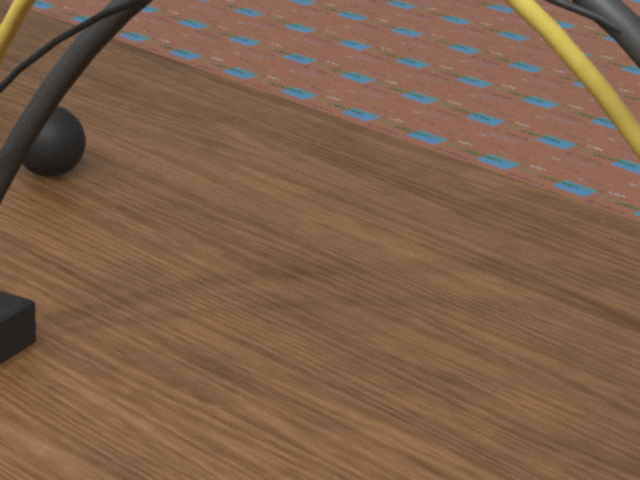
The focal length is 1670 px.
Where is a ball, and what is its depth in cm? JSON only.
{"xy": [57, 145], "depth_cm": 116.0}
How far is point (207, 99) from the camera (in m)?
1.37
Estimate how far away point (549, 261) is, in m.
1.08
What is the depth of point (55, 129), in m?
1.16
